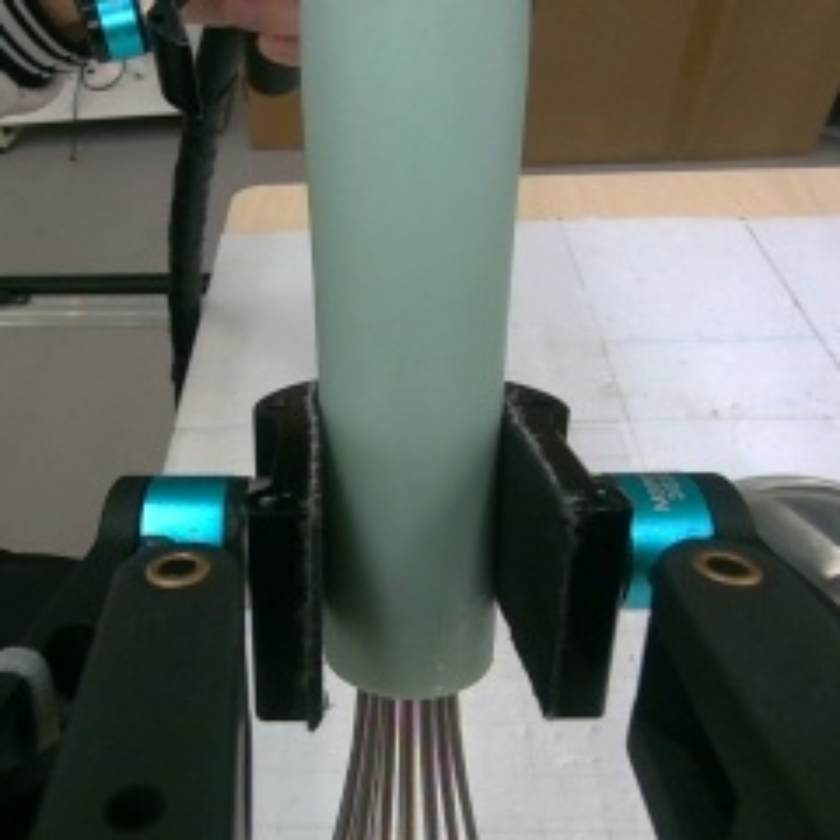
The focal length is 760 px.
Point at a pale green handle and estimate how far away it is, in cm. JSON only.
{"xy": [414, 61], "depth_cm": 7.3}
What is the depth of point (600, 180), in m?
0.587
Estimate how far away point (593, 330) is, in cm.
46.0
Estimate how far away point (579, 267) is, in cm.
50.4
